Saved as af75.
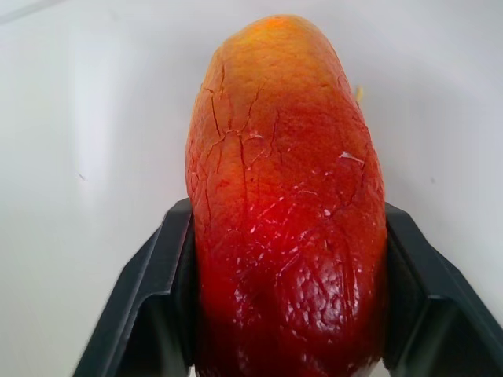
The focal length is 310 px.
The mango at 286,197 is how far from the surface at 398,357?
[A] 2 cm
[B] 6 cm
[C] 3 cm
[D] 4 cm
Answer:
[D] 4 cm
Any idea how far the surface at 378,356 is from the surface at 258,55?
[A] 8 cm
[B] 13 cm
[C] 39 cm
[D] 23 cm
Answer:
[A] 8 cm
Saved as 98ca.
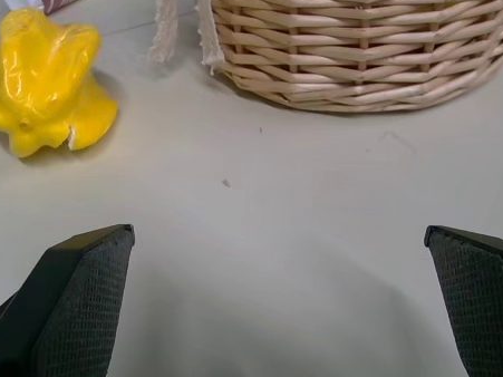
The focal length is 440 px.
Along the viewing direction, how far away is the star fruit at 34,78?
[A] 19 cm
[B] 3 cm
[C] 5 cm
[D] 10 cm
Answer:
[A] 19 cm
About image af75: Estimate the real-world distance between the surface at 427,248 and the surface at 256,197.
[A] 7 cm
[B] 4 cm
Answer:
[B] 4 cm
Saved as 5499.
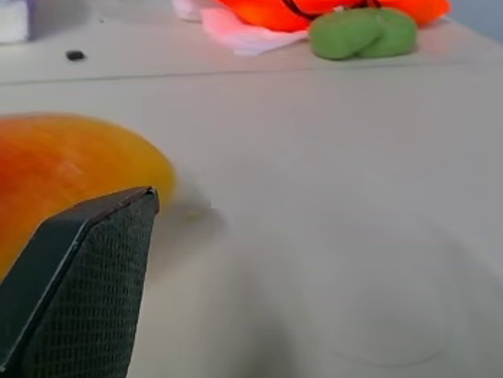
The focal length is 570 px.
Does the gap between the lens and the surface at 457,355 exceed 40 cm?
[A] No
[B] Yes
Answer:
[A] No
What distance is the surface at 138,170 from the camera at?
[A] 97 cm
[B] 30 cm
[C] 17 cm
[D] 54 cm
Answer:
[C] 17 cm
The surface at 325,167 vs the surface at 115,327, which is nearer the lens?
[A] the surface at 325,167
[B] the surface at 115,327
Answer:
[B] the surface at 115,327
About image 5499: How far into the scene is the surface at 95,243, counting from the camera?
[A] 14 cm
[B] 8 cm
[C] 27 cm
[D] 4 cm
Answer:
[B] 8 cm
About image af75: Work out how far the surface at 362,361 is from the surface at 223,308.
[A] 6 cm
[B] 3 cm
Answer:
[B] 3 cm
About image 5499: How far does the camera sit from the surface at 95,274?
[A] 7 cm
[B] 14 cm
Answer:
[A] 7 cm
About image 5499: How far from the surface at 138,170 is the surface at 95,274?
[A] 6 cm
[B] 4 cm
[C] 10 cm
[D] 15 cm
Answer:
[C] 10 cm
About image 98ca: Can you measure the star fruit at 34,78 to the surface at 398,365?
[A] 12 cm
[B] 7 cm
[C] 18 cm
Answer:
[C] 18 cm
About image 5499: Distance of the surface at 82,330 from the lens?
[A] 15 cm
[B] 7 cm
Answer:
[B] 7 cm
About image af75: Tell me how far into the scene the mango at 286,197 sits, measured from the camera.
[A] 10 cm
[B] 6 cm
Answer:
[B] 6 cm
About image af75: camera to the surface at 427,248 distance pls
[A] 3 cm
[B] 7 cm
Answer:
[B] 7 cm
